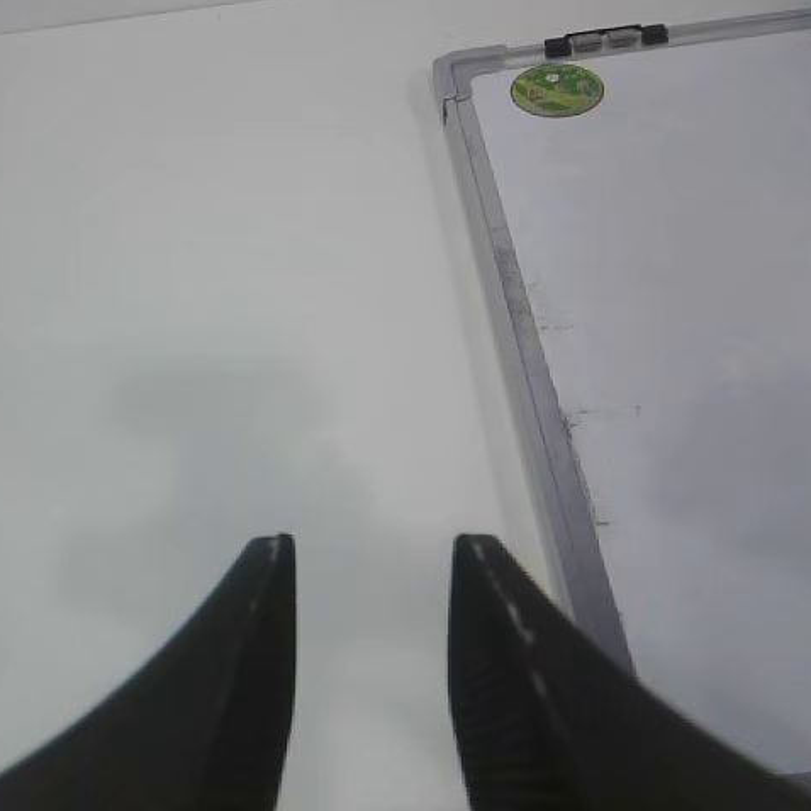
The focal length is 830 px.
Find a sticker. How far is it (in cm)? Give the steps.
Pixel: (553, 90)
Opposite edges: (511, 89), (603, 89)
Span in pixels = 603 - 511 = 92 px
Real span: about 5.8 cm
Depth = focal length * real span / span in pixels = 830 * 5.8 / 92 = 52.3 cm
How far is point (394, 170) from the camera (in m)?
0.51
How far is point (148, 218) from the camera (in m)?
0.50
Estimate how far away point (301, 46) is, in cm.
61.0
